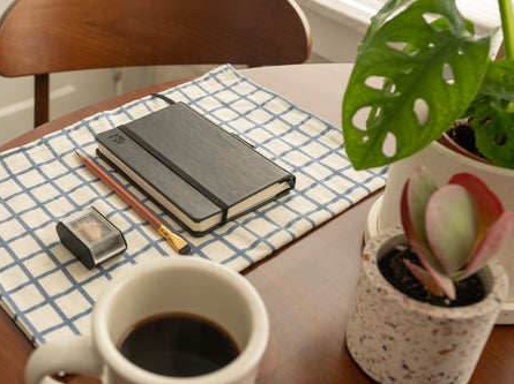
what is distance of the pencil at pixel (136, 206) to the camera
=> About 1054mm from the camera.
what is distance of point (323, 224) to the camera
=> About 1068mm from the camera.
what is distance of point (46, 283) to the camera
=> About 963mm from the camera.
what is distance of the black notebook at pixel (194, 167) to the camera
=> About 1082mm from the camera.
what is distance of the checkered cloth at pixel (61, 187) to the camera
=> About 1089mm from the camera.
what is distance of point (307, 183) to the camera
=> About 1116mm from the camera.
